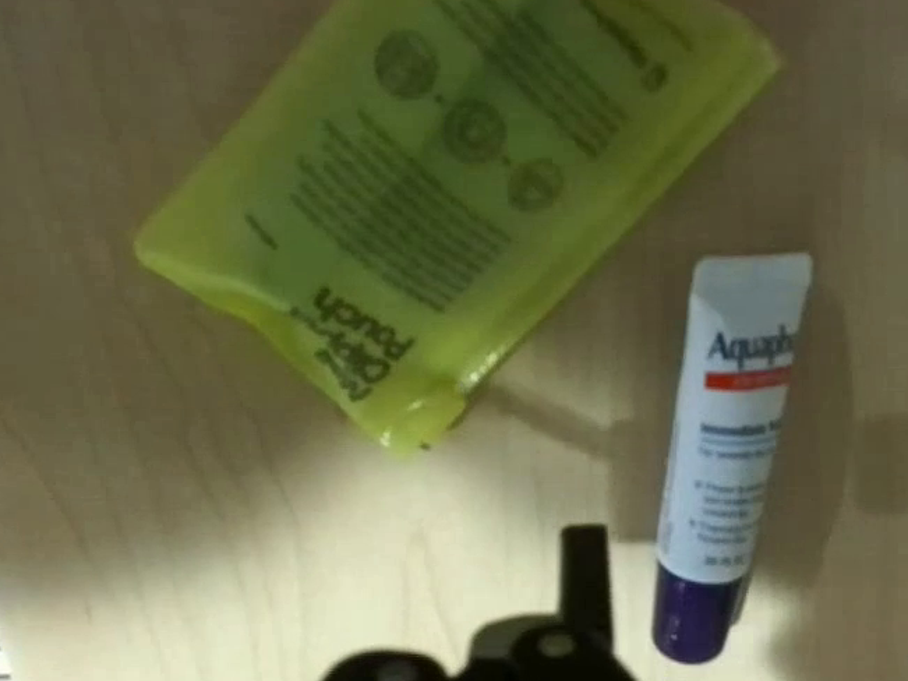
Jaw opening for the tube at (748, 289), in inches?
0.7 in.
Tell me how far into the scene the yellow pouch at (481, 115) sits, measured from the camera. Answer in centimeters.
16.0 cm.
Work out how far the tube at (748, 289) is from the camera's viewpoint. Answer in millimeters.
179 mm.
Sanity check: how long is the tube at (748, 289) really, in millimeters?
83 mm.
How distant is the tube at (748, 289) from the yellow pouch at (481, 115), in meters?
0.054 m.
